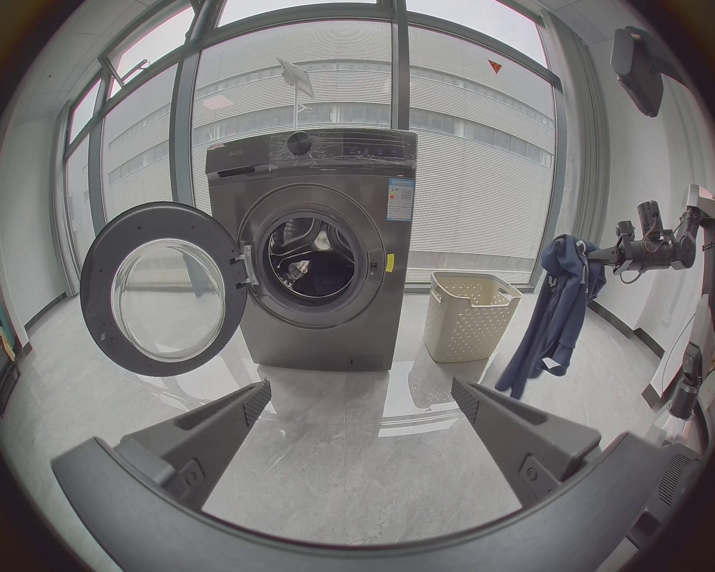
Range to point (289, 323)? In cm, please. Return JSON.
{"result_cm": 64}

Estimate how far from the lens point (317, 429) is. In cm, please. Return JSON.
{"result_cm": 53}

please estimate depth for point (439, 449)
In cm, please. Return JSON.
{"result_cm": 46}

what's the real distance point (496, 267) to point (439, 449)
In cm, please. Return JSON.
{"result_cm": 149}

